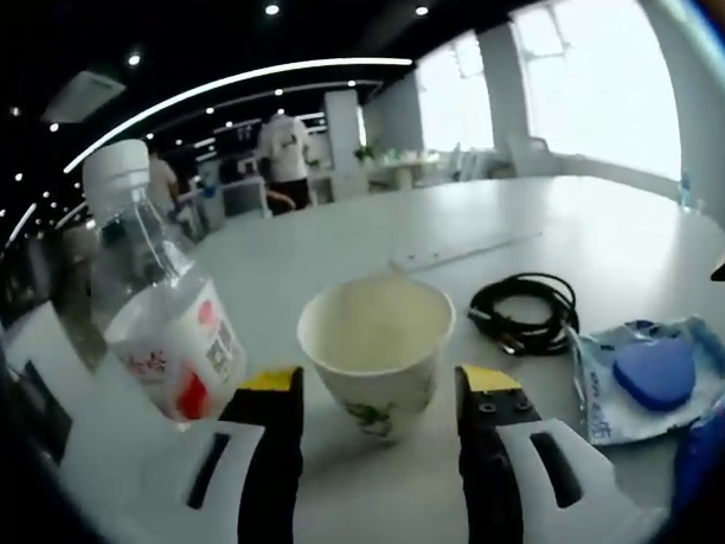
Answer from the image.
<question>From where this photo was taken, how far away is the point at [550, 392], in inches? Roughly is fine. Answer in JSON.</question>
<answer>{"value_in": 5}</answer>
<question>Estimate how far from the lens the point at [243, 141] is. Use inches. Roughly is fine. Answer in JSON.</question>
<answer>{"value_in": 94}</answer>
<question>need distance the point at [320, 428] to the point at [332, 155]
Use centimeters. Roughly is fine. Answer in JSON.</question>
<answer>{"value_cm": 567}</answer>
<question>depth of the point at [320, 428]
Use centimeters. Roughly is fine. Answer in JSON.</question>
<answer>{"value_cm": 14}</answer>
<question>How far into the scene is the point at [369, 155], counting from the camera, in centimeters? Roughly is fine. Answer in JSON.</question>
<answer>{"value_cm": 323}</answer>
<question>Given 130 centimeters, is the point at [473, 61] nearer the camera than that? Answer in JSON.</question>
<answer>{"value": false}</answer>
